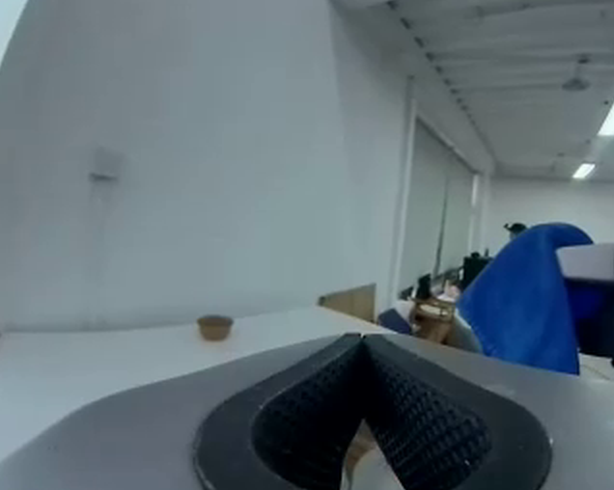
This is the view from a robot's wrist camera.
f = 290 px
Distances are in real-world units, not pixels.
(1) how far apart the point at [250, 261] and the point at [402, 197]
Answer in a sentence.
Solution: Measured point to point, the point at [250, 261] and the point at [402, 197] are 1.43 metres apart.
(2) How distant is the point at [423, 39] from the point at [566, 170]? Answer in a sentence.
Solution: Taking depth into account, the point at [566, 170] and the point at [423, 39] are 3.70 metres apart.
(3) From the camera, how far is the point at [250, 261]? Answer in a sentence.
Solution: In this image, the depth of the point at [250, 261] is roughly 1.27 metres.
(4) is the point at [566, 170] more distant from the lens than the point at [423, 39]
Solution: Yep
(5) Distance from the point at [155, 81] to the point at [180, 315]? Answer in a sentence.
Solution: The direct distance between the point at [180, 315] and the point at [155, 81] works out to 0.82 metres.
(6) For this image, is the camera closer to the point at [226, 35] or not, when compared with the point at [402, 197]?
Solution: Yep
